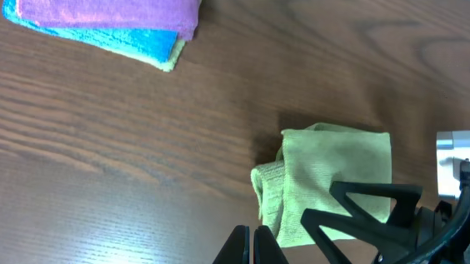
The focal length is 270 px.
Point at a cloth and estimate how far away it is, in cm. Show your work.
Pixel: (147, 10)
Endpoints: (19, 16), (197, 16)
Apparent size = 197 - 19 = 178 px
True size ≈ 14.1 cm
Distance from the camera = focal length · true size / apparent size = 270 · 14.1 / 178 = 21.4 cm
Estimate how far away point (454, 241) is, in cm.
17.7
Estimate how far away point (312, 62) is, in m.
0.340
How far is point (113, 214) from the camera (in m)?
0.280
